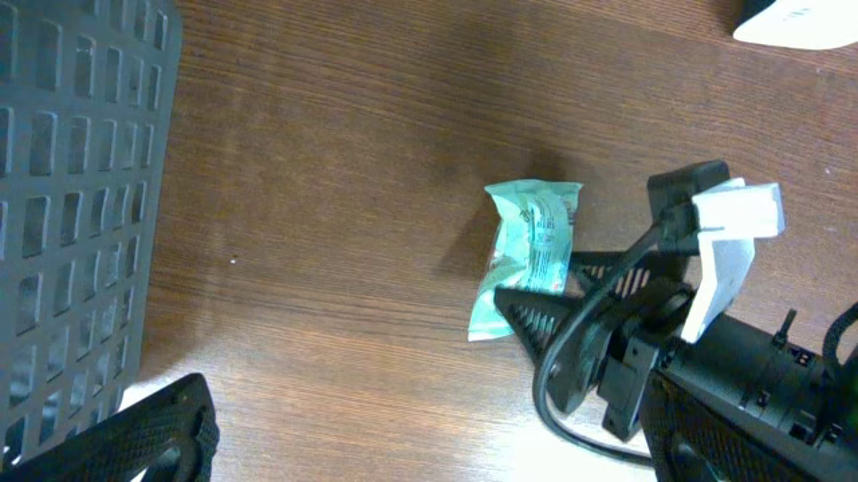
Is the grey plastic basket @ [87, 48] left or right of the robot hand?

Left.

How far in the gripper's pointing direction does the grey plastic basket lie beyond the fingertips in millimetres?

163 mm.

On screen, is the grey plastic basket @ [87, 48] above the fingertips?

Yes.

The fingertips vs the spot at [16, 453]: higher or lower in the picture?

Higher.

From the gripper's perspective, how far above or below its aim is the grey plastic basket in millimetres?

64 mm up.

